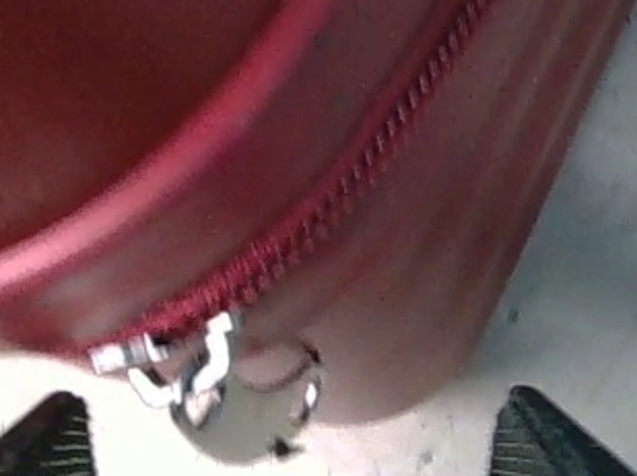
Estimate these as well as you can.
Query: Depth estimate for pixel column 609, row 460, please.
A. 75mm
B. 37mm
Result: A.
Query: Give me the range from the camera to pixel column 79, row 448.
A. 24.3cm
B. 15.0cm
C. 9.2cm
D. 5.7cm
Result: C.
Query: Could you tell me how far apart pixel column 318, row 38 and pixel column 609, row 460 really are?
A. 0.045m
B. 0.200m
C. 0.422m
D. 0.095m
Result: A.
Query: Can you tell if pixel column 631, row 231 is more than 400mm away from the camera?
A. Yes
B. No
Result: B.
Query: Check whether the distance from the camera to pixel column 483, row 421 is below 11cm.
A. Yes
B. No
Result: B.
